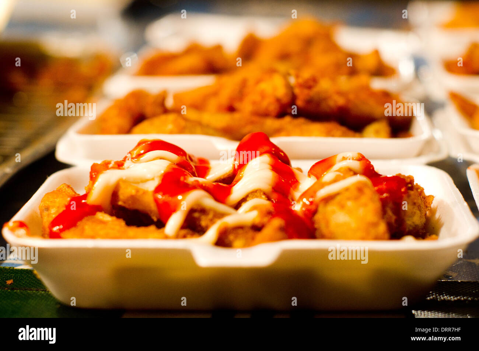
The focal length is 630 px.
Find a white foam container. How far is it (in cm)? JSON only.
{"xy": [254, 264], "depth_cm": 20.7}
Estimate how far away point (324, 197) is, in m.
0.23
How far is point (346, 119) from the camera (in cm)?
33.7
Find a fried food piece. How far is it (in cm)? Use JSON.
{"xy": [239, 126], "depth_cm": 32.4}
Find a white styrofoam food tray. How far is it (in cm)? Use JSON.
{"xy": [213, 146], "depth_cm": 30.5}
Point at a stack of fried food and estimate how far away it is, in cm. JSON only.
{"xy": [237, 199], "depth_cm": 23.6}
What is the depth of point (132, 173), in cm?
23.4
